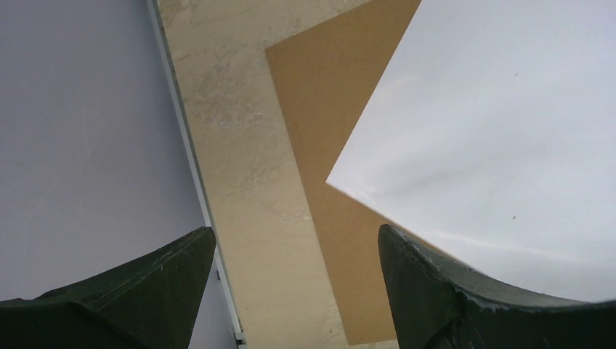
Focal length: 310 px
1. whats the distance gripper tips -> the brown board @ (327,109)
27.6 cm
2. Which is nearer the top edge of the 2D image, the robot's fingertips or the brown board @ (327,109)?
the brown board @ (327,109)
